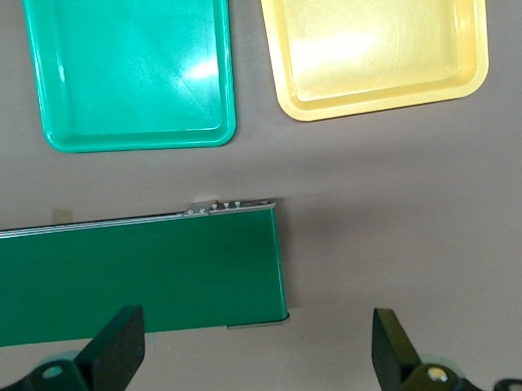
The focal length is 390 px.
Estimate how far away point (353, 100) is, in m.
0.505
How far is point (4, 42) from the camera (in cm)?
50.9
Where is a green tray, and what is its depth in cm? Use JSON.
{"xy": [127, 18], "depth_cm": 50.2}
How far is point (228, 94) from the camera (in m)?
0.500
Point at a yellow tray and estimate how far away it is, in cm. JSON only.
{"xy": [376, 18], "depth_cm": 49.7}
